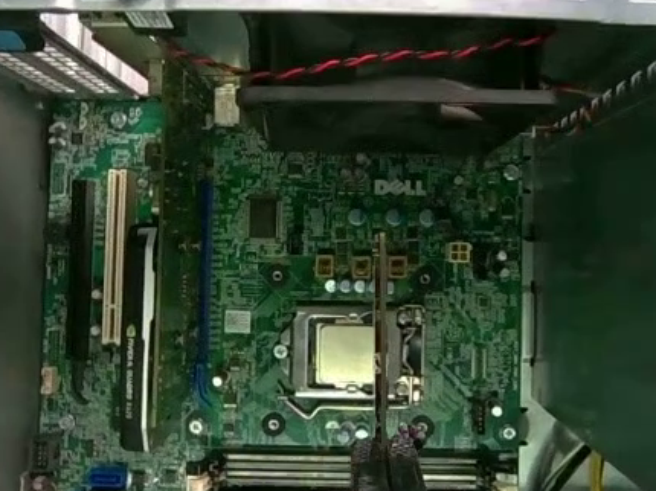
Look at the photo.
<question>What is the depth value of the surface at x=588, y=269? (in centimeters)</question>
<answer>I'd say 24.3 centimeters.</answer>
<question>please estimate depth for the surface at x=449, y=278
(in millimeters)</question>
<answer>Somewhere near 309 millimeters.</answer>
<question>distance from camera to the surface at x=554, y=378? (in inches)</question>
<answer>I'd say 11.1 inches.</answer>
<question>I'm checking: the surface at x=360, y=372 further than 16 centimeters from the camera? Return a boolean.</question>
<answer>true</answer>
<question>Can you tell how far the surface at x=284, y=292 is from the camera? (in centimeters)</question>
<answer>I'd say 31.2 centimeters.</answer>
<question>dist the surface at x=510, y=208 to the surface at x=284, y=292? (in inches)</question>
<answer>It comes to 4.9 inches.</answer>
